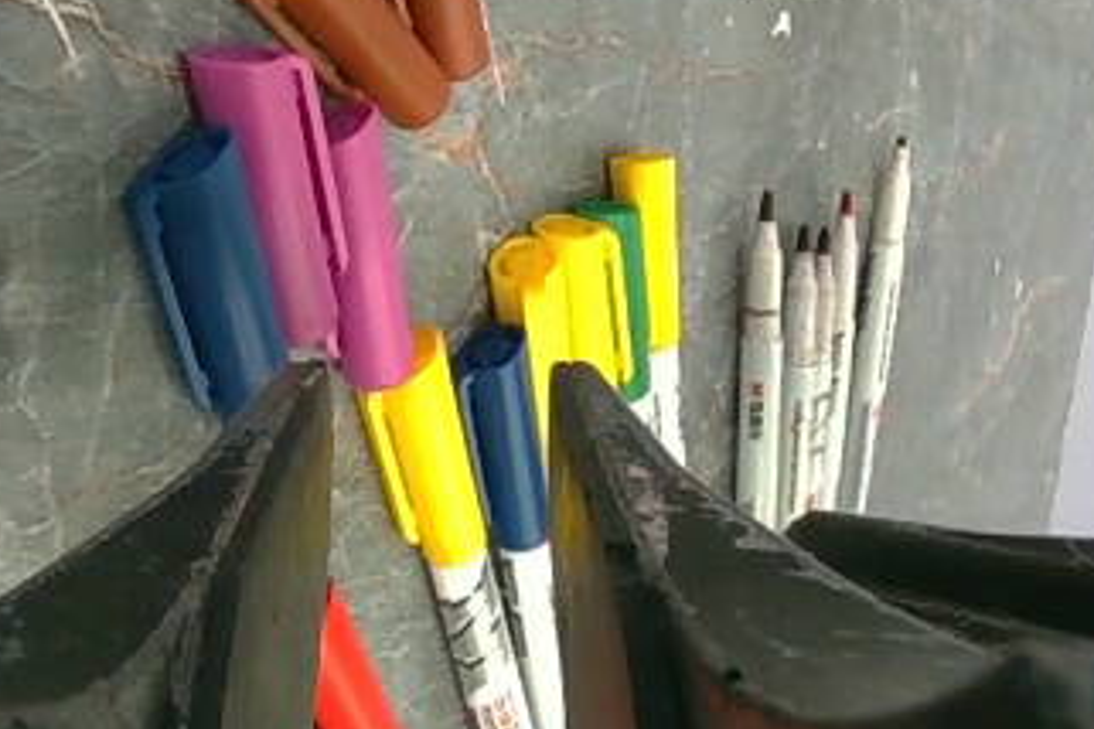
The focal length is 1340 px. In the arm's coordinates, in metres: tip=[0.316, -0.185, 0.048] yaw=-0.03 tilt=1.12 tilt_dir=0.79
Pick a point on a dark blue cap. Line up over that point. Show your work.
Dark blue cap: pixel (189, 206)
Spot straight below the gripper: (225, 347)
Error right in the picture: about -0.008 m
Error up in the picture: about 0.019 m
Picture right, in the arm's axes = (cos(yaw), sin(yaw)) = (cos(-0.03), sin(-0.03)) = (1.000, -0.030)
Picture up, in the arm's axes = (-sin(yaw), cos(yaw)) = (0.030, 1.000)
Move = error right * picture right + error up * picture up = -0.008 * (1.000, -0.030) + 0.019 * (0.030, 1.000) = (-0.007, 0.019) m
Goal = tip + move = (0.316, -0.185) + (-0.007, 0.019) = (0.309, -0.166) m
Length of the move = sqrt((-0.007)^2 + 0.019^2) = 0.02025 m
Lined up to begin with (within 0.02 m)? 0.02025 >= 0.02, so no
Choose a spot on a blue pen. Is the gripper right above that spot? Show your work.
Blue pen: pixel (492, 355)
Spot straight below the gripper: (225, 347)
Error right in the picture: about 0.061 m
Error up in the picture: about -0.015 m
Picture right, in the arm's axes = (cos(yaw), sin(yaw)) = (cos(-0.03), sin(-0.03)) = (1.000, -0.030)
Picture up, in the arm's axes = (-sin(yaw), cos(yaw)) = (0.030, 1.000)
Move = error right * picture right + error up * picture up = 0.061 * (1.000, -0.030) + (-0.015) * (0.030, 1.000) = (0.061, -0.017) m
Goal = tip + move = (0.316, -0.185) + (0.061, -0.017) = (0.377, -0.202) m
Length of the move = sqrt(0.061^2 + (-0.017)^2) = 0.063 m
Lined up (within 0.02 m)? 0.063 >= 0.02, so no
